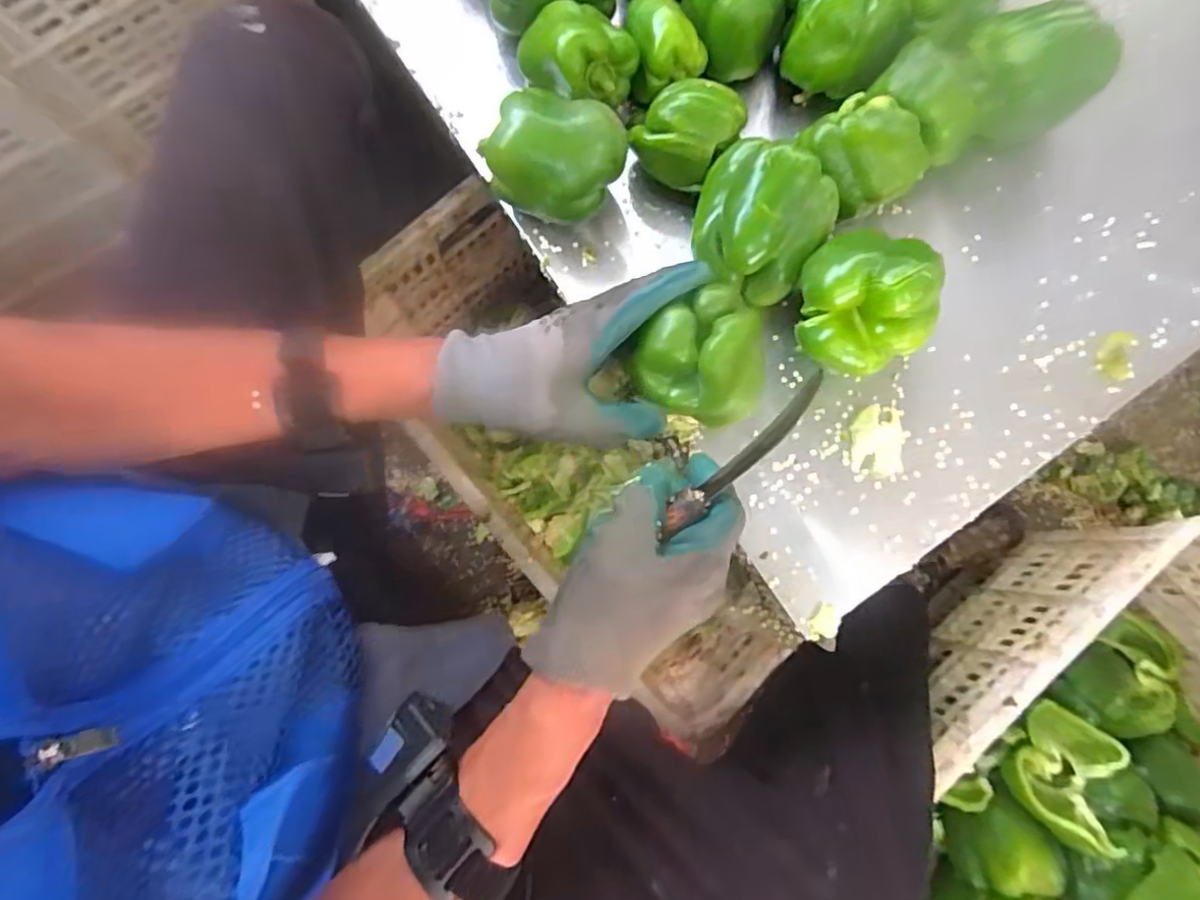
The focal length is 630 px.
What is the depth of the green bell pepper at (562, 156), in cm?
48.6
